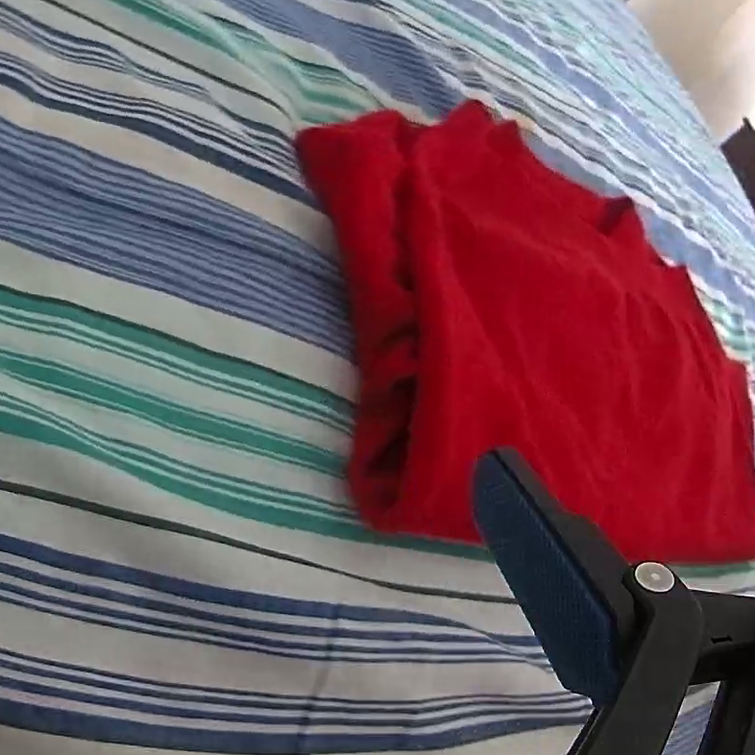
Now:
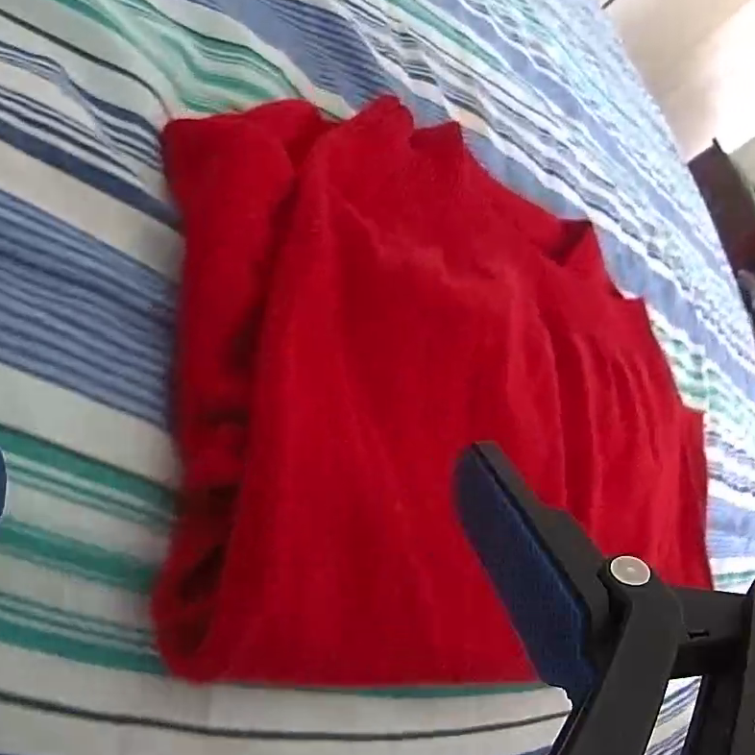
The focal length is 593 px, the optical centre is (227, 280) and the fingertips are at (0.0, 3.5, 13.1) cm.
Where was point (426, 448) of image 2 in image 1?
[539, 379]
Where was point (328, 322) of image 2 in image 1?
[445, 277]
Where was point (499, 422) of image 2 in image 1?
[585, 364]
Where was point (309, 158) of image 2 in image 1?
[414, 155]
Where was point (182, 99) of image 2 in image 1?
[300, 114]
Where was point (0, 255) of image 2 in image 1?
[195, 233]
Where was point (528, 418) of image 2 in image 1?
[607, 361]
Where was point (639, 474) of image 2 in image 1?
[698, 414]
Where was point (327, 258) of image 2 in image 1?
[442, 232]
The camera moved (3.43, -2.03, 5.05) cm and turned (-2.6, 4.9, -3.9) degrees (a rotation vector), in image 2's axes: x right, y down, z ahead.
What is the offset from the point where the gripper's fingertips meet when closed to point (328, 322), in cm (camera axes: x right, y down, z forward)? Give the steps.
In image 1: (445, 277)
Lens distortion: small
With the camera's turn undone = (445, 277) rotated by (2.6, -4.9, 3.9) degrees = (390, 263)
Parallax in x = 390 - 328 = 62 px
Pixels from centre = 390 - 227 = 163 px
Depth = (focal length × move right - pixels from centre × move ahead) / parallax = (593 × 3.43 - 163 × 5.05) / 62 = (2033.99 - 823.15) / 62 = 1210.84 / 62 = 19.5 cm
Right of the camera = (x - centre x) × depth / focal length = (328 - 227) × 19.5 / 593 = 3.3 cm
Down from the camera = (y - centre y) × depth / focal length = (322 - 280) × 19.5 / 593 = 1.4 cm
Offset = (right, down, depth) - fingertips = (3.3, 1.4, 19.5) - (0.0, 3.5, 13.1) = (3.3, -2.1, 6.4) cm
Would closing now pinch that exact spot? no
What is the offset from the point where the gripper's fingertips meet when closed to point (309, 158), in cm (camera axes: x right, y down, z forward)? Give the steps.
In image 1: (414, 155)
Lens distortion: too large to triangulate
Depth by eye ≈ 21.7 cm
Right of the camera ≈ 3.1 cm
Down from the camera ≈ -4.6 cm
Offset = (right, down, depth) - fingertips = (3.1, -4.6, 21.7) - (0.0, 3.5, 13.1) = (3.1, -8.1, 8.6) cm
Would closing now pinch that exact spot? no
